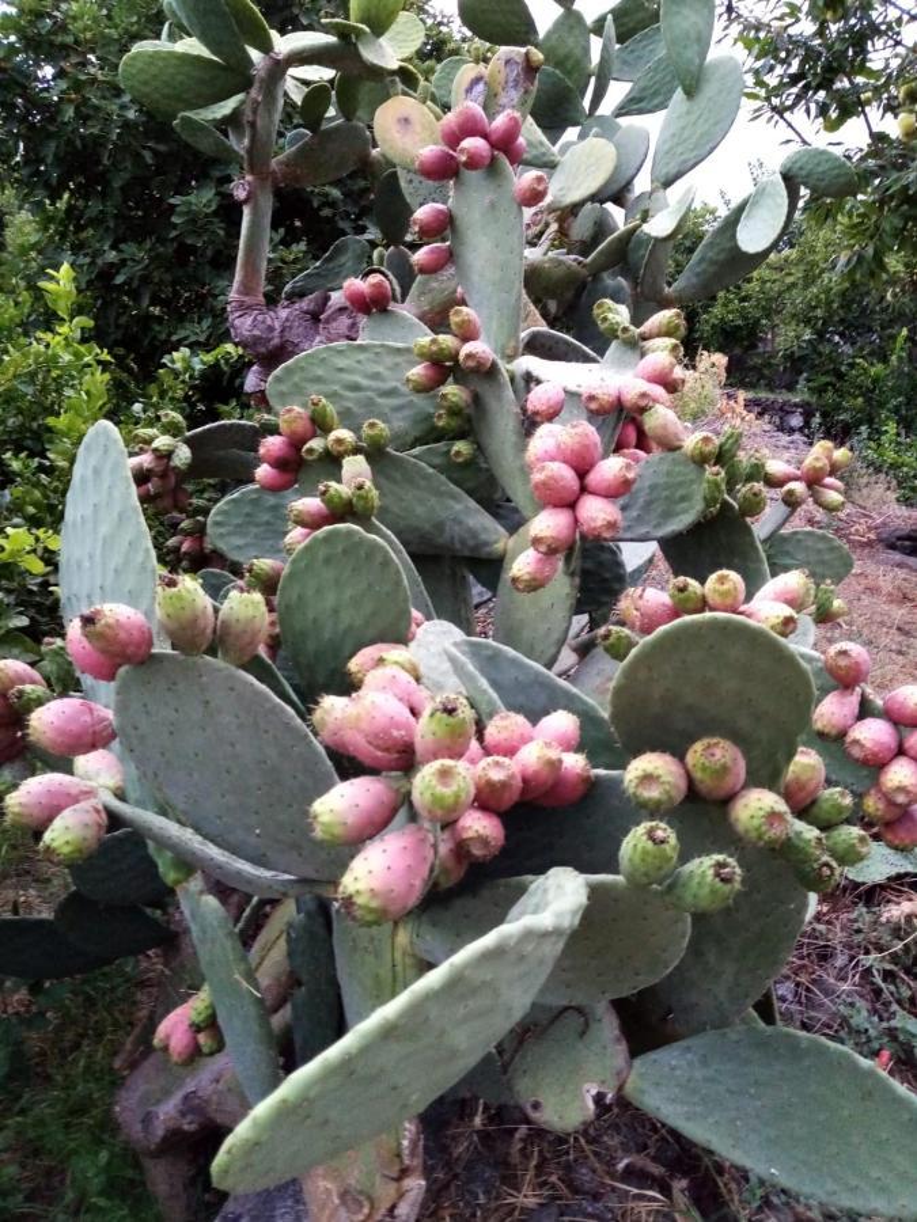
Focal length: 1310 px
Prompt: Tell me the distance between the camera and the green cactus pad located at <397, 1050>. Round it.
Response: Looks like 84 cm.

Prompt: How far does the camera sit from the pink prickly pear fruit located at <387, 876>? Round it.
Response: 95 cm or so.

Prompt: For the log: distance between the pink prickly pear fruit located at <387, 876> and the green cactus pad located at <397, 1050>? Round it.
Response: Roughly 14 cm in a straight line.

Prompt: What's the biggest dimension of the pink prickly pear fruit located at <387, 876>? Round it.
Response: Approximately 9 cm.

Prompt: Give your best guess for how wide the pink prickly pear fruit located at <387, 876> is. Round it.
Response: I'd put it at 6 cm.

